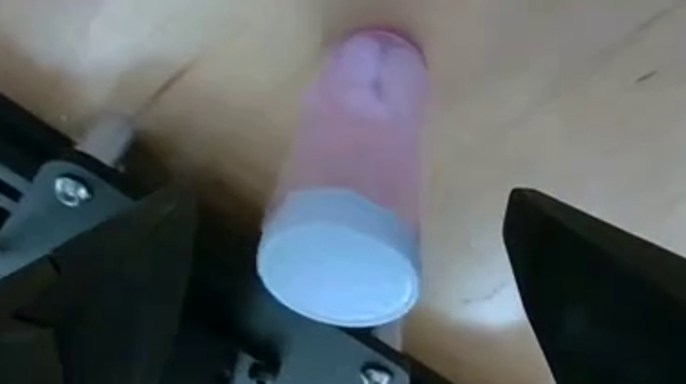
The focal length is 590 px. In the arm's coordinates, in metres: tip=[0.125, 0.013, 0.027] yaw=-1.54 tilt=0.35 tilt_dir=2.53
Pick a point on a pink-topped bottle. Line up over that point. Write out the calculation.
Pink-topped bottle: pixel (341, 227)
Where the gripper would land: (354, 216)
Offset right in the picture ~ -0.001 m
Offset up in the picture ~ 0.011 m
Picture right, in the arm's axes = (cos(yaw), sin(yaw)) = (cos(-1.54), sin(-1.54)) = (0.031, -1.000)
Picture up, in the arm's axes = (-sin(yaw), cos(yaw)) = (1.000, 0.031)
Move = offset right * picture right + offset up * picture up = -0.001 * (0.031, -1.000) + 0.011 * (1.000, 0.031) = (0.011, 0.001) m
Goal = tip + move = (0.125, 0.013) + (0.011, 0.001) = (0.136, 0.014) m
Distance to move = sqrt(0.011**2 + 0.001**2) = 0.011 m
Already lined up (within 0.02 m)? 0.011 < 0.02, so yes
